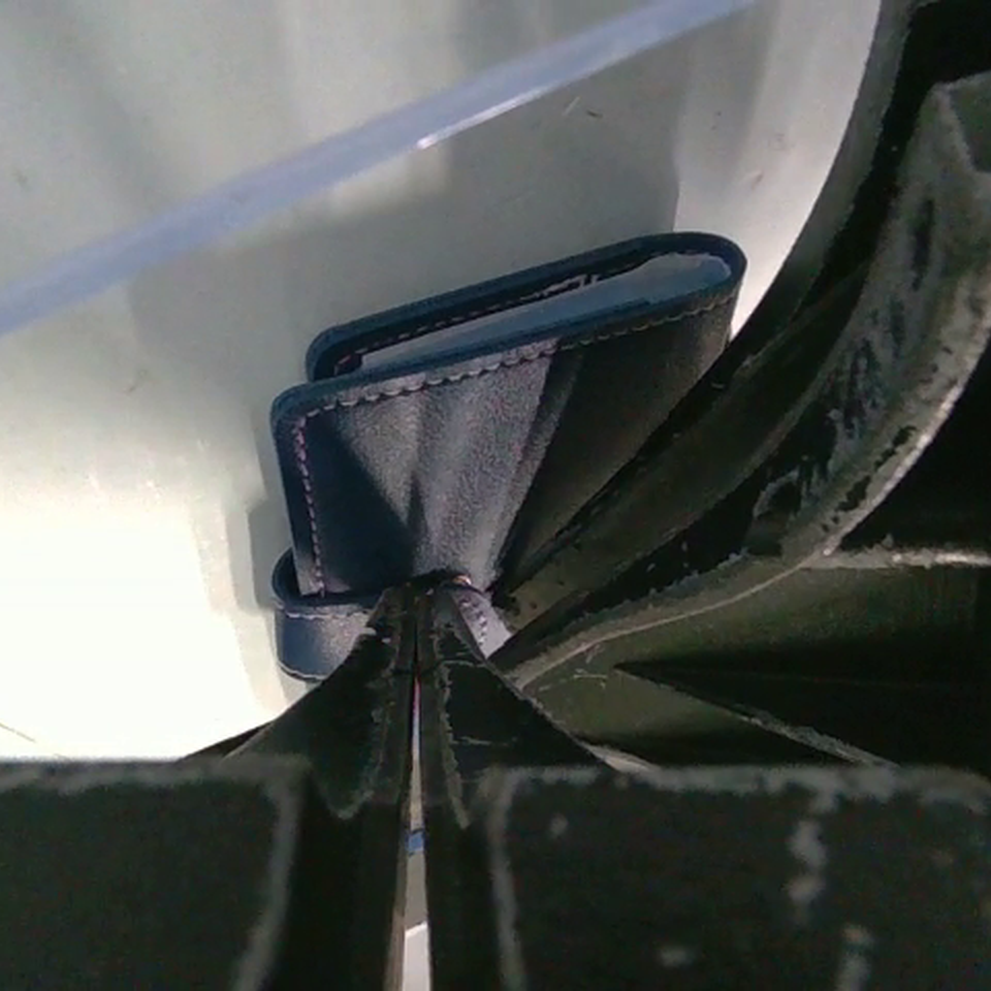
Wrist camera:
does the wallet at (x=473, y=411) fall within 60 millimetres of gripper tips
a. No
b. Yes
b. Yes
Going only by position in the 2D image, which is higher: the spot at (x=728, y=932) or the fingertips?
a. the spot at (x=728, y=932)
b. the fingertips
b. the fingertips
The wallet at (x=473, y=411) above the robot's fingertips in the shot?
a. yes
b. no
a. yes
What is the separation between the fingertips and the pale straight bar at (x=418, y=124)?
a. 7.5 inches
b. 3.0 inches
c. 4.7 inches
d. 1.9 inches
b. 3.0 inches
